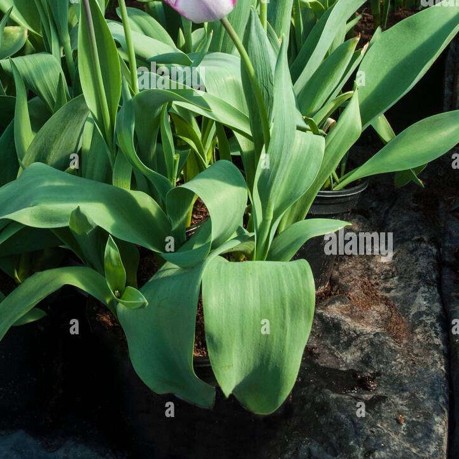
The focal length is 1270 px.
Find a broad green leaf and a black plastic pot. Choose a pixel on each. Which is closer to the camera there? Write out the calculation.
Broad green leaf: at (247, 331), depth ≈ 100.7 cm
Black plastic pot: at (186, 424), depth ≈ 111.9 cm
Compare the depths: 100.7 < 111.9
Closer to the camera: broad green leaf
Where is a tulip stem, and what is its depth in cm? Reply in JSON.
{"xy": [98, 72], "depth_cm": 110.7}
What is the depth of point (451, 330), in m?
1.32
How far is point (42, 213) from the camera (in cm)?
106.4
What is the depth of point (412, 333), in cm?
132.5
